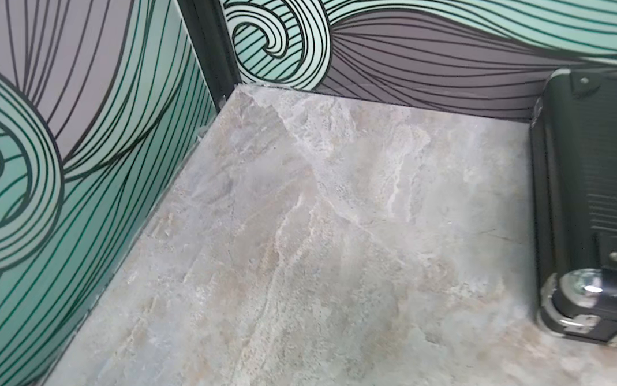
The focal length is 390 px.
How far from point (443, 376) is point (71, 157)? I need it in millimetres. Answer in JSON.
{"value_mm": 317}
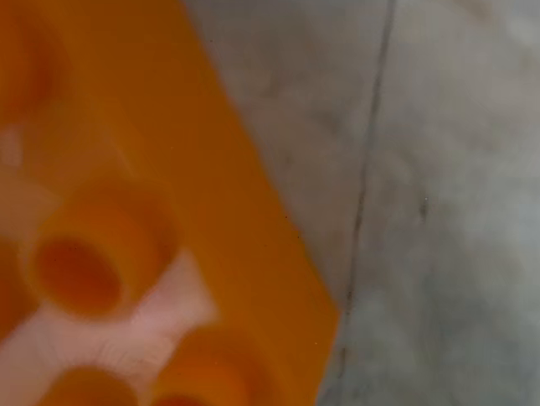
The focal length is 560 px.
How far from point (307, 211) is point (370, 87)? I need it in millimetres. Answer in JSON.
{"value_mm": 17}
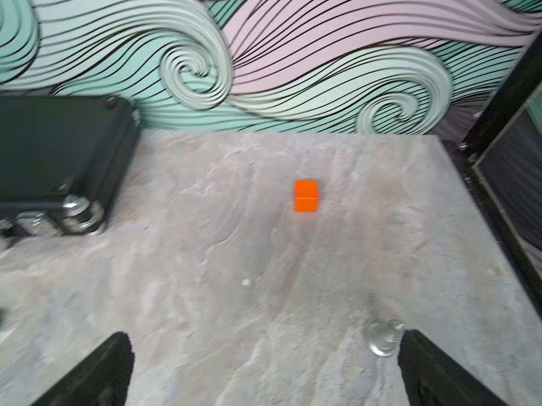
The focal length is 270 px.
How far from point (521, 224) is the lone small orange cube at (305, 196)? I need it in millimetres. Answer in JSON.
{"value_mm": 326}
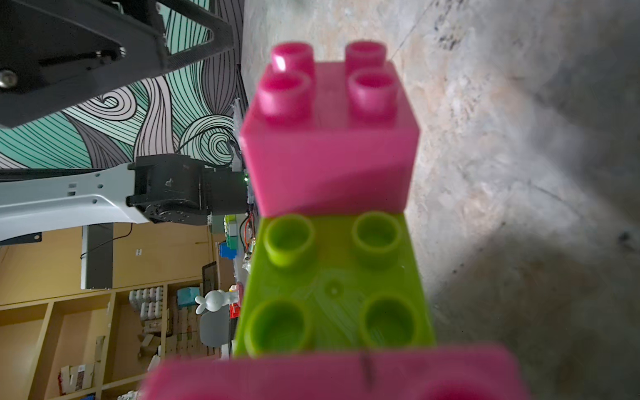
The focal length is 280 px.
How far from point (430, 278) is point (504, 289)? I need it in millimetres. Answer in JSON.
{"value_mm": 31}
